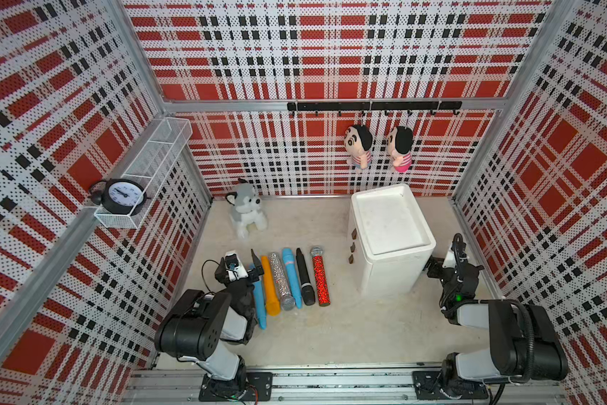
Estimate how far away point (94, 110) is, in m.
0.66
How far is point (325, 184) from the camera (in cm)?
125.8
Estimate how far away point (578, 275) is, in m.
0.69
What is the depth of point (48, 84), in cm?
55.0
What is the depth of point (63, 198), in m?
0.58
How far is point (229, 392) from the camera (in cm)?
68.3
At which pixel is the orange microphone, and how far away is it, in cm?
(273, 303), 88.2 cm
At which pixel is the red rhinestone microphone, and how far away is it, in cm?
(321, 284), 92.9 cm
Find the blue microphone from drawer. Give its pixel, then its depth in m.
(287, 252), 1.022 m
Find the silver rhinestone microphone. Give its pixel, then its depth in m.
(287, 302), 0.869 m
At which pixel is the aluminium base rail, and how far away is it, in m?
(400, 395), 0.741 m
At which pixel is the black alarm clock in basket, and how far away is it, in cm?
(127, 197), 65.3 cm
